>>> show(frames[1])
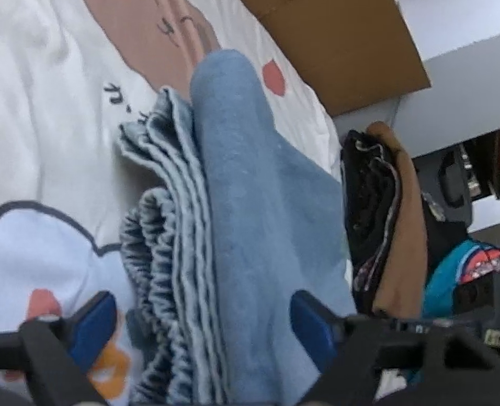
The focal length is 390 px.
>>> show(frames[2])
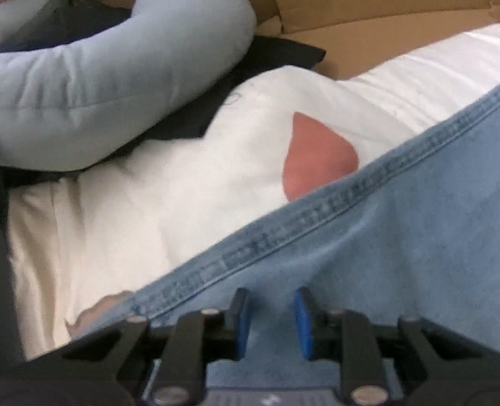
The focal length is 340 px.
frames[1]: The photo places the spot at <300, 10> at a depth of 52 centimeters.
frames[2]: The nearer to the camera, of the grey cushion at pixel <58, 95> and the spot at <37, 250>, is the grey cushion at pixel <58, 95>.
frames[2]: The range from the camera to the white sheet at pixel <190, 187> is 20 centimeters.
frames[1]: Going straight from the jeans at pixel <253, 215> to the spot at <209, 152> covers 3 centimeters.
